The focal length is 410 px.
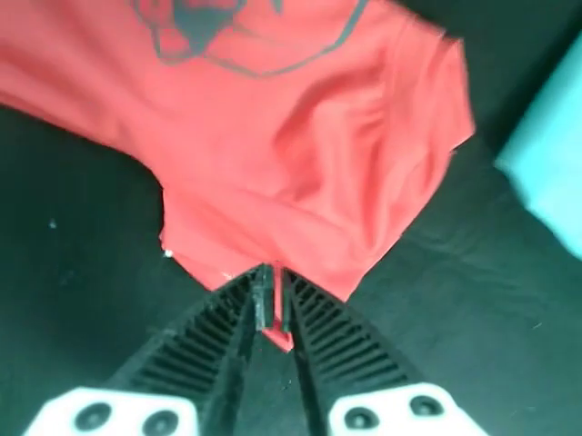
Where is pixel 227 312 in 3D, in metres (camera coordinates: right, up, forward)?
(-0.015, -0.026, 0.108)

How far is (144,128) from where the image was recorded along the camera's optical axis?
248 mm

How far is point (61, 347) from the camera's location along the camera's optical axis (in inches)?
10.57

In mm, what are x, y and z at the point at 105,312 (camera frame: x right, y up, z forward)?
(-117, -66, 268)

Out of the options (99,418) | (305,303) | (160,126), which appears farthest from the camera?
(160,126)

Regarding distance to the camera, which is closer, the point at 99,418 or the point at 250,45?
the point at 99,418

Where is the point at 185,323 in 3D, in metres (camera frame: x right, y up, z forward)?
(-0.024, -0.028, 0.101)

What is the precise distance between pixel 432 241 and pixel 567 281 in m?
0.105

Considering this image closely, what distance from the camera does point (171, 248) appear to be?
0.865ft

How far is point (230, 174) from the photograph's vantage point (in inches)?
9.65

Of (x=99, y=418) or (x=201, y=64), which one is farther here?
(x=201, y=64)

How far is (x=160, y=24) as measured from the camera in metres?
0.246

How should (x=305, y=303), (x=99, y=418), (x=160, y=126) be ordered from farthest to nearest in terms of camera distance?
(x=160, y=126), (x=305, y=303), (x=99, y=418)

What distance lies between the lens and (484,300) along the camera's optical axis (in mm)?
289

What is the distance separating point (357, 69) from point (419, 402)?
22.1cm

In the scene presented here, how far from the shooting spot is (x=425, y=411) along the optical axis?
0.078 meters

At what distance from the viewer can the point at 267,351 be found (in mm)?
281

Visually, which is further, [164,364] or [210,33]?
[210,33]

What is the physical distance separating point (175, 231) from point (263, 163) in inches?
2.80

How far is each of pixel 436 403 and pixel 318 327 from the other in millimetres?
32

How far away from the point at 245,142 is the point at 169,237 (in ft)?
0.256

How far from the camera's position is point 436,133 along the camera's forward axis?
268 millimetres

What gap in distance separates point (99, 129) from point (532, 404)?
0.355m
